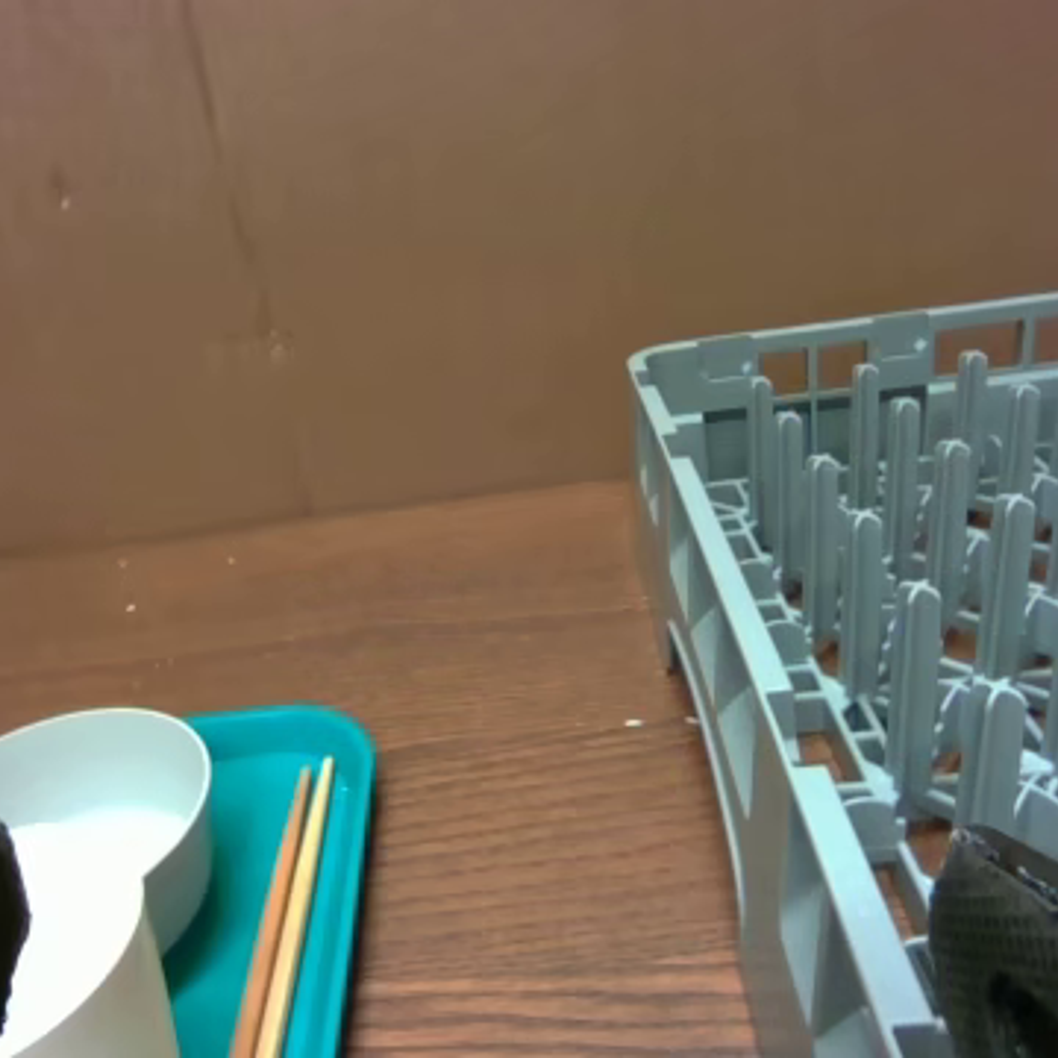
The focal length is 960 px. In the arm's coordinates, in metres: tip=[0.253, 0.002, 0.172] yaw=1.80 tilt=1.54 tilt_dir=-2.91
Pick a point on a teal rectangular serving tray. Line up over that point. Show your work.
Teal rectangular serving tray: pixel (277, 739)
Where the gripper would land: below the image
Offset right in the image ≈ -0.113 m
Offset up in the image ≈ 0.258 m
Image right, in the arm's axes = (cos(yaw), sin(yaw)) = (cos(1.80), sin(1.80)) = (-0.227, 0.974)
Image up, in the arm's axes = (-sin(yaw), cos(yaw)) = (-0.974, -0.227)
Move = offset right × image right + offset up × image up = -0.113 × (-0.227, 0.974) + 0.258 × (-0.974, -0.227) = (-0.226, -0.169) m
Goal = tip + move = (0.253, 0.002) + (-0.226, -0.169) = (0.027, -0.167) m
Length of the move = √((-0.226)² + (-0.169)²) = 0.282 m
Lined up before moving (within 0.02 m)? 0.282 ≥ 0.02, so no
